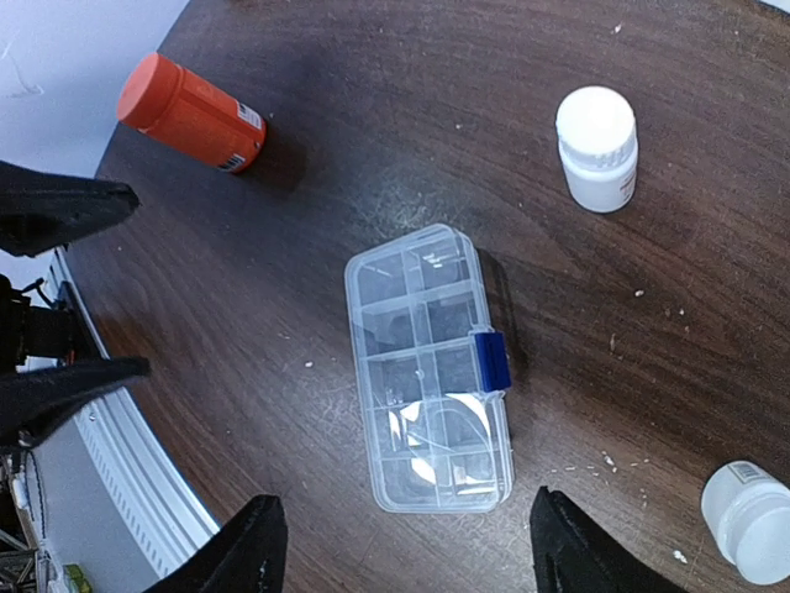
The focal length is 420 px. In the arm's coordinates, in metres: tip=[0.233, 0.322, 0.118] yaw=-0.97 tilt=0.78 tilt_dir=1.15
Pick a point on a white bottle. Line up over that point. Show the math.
White bottle: at (596, 122)
Where the gripper would land: (501, 460)
Offset right in the picture ≈ 0.057 m
Offset up in the picture ≈ 0.119 m
Picture right, in the arm's axes = (cos(yaw), sin(yaw)) = (cos(-0.97), sin(-0.97)) = (0.565, -0.825)
Picture up, in the arm's axes = (-sin(yaw), cos(yaw)) = (0.825, 0.565)
Move = offset right × picture right + offset up × picture up = 0.057 × (0.565, -0.825) + 0.119 × (0.825, 0.565) = (0.130, 0.020) m
Target = tip + move = (0.233, 0.322) + (0.130, 0.020) = (0.363, 0.342) m
Distance to move = √(0.130² + 0.020²) = 0.132 m
Already lined up (within 0.02 m)? 0.132 ≥ 0.02, so no
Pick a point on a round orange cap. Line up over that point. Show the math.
Round orange cap: at (146, 93)
Where the gripper would land: (501, 460)
Offset right in the picture ≈ -0.166 m
Offset up in the picture ≈ 0.200 m
Picture right, in the arm's axes = (cos(yaw), sin(yaw)) = (cos(-0.97), sin(-0.97)) = (0.565, -0.825)
Picture up, in the arm's axes = (-sin(yaw), cos(yaw)) = (0.825, 0.565)
Move = offset right × picture right + offset up × picture up = -0.166 × (0.565, -0.825) + 0.200 × (0.825, 0.565) = (0.071, 0.250) m
Target = tip + move = (0.233, 0.322) + (0.071, 0.250) = (0.304, 0.572) m
Distance to move = √(0.071² + 0.250²) = 0.260 m
Already lined up (within 0.02 m)? 0.260 ≥ 0.02, so no
